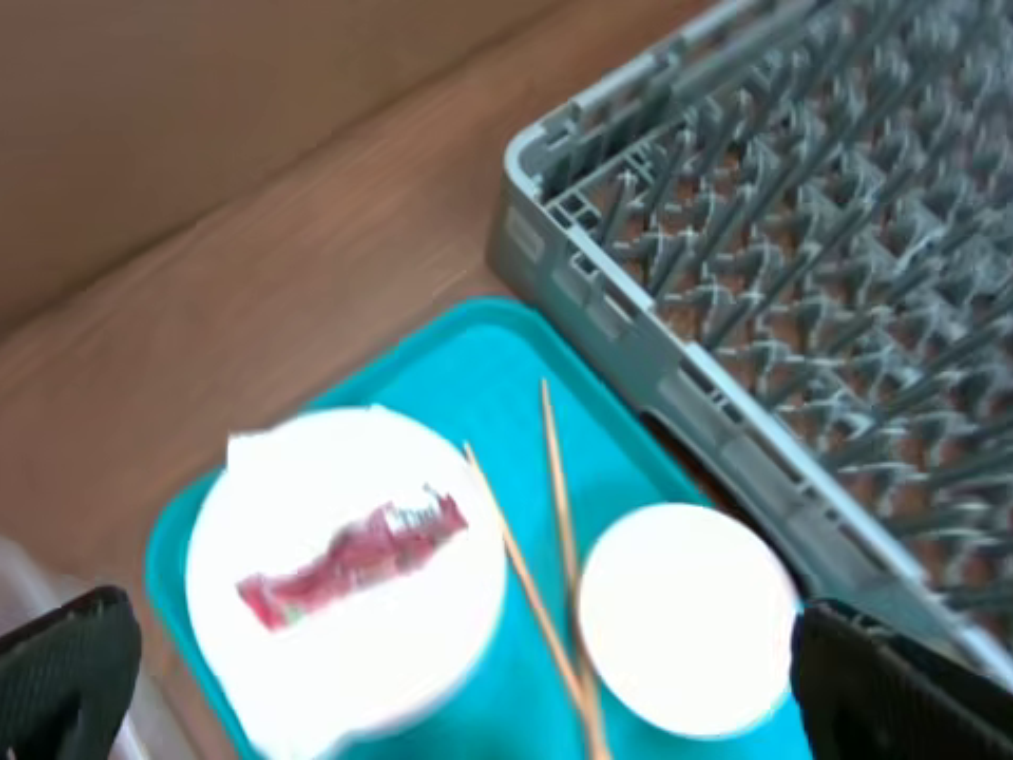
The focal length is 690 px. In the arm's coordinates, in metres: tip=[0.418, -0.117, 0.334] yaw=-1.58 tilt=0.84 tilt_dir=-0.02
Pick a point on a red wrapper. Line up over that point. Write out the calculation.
Red wrapper: pixel (385, 545)
Going straight down, the gripper lands at: (454, 647)
Error right in the picture ≈ -0.042 m
Error up in the picture ≈ 0.056 m
Picture right, in the arm's axes = (cos(yaw), sin(yaw)) = (cos(-1.58), sin(-1.58)) = (-0.009, -1.000)
Picture up, in the arm's axes = (-sin(yaw), cos(yaw)) = (1.000, -0.009)
Move = error right × picture right + error up × picture up = -0.042 × (-0.009, -1.000) + 0.056 × (1.000, -0.009) = (0.056, 0.041) m
Goal = tip + move = (0.418, -0.117) + (0.056, 0.041) = (0.474, -0.076) m
Distance to move = √(0.056² + 0.041²) = 0.069 m
Lined up already (within 0.02 m)? 0.069 ≥ 0.02, so no
